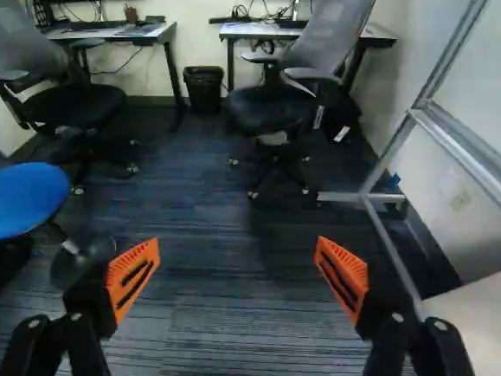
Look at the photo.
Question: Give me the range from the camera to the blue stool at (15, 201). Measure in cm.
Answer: 65.8 cm

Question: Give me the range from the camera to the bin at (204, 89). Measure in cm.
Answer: 195.7 cm

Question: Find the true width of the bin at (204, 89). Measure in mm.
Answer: 307 mm

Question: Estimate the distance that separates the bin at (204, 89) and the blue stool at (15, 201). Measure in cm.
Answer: 171.2 cm

